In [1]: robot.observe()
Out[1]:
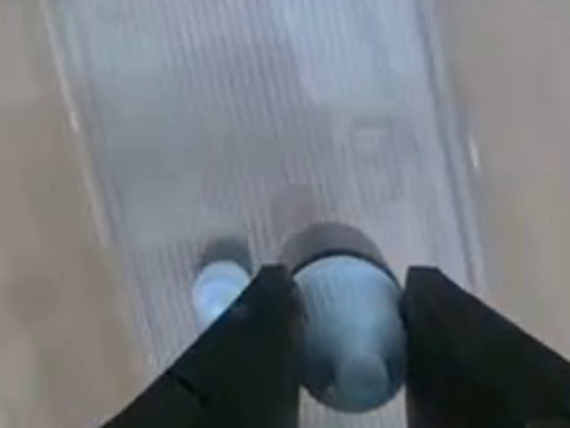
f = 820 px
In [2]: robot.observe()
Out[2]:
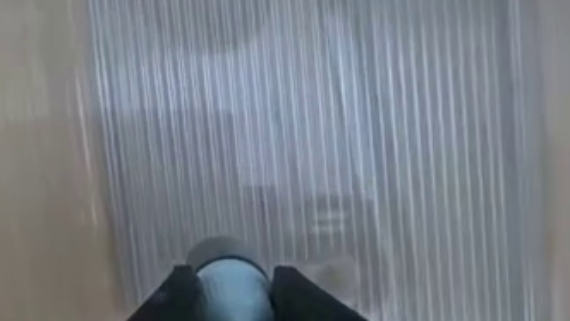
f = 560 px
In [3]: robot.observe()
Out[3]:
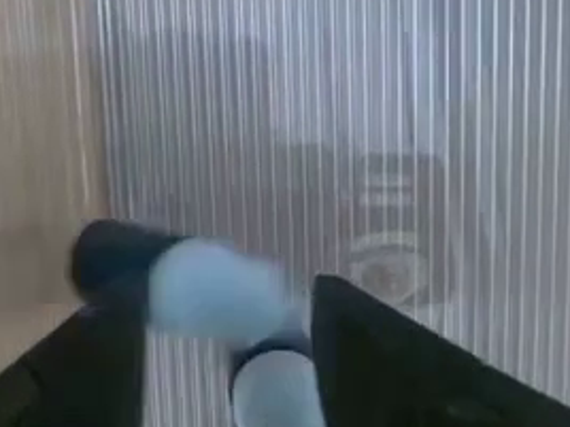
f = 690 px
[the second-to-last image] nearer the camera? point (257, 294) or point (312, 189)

point (257, 294)

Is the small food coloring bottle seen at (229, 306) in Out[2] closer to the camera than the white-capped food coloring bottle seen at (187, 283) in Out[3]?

yes

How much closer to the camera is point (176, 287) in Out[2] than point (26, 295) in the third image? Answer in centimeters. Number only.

5.8

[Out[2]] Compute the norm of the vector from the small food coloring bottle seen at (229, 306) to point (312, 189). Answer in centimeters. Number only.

6.8

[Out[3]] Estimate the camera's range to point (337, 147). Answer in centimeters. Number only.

15.4

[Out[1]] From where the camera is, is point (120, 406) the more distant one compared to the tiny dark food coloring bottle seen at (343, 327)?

yes

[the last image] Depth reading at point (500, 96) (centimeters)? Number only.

15.7

